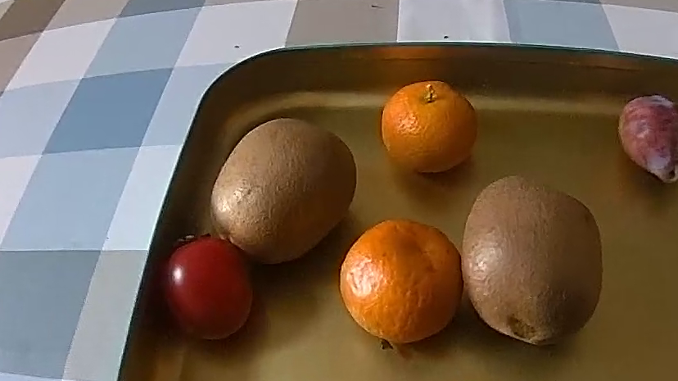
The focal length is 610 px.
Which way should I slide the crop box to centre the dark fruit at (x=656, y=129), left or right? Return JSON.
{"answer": "right"}

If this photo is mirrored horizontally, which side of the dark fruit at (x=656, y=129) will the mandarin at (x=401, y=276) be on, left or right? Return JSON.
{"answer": "right"}

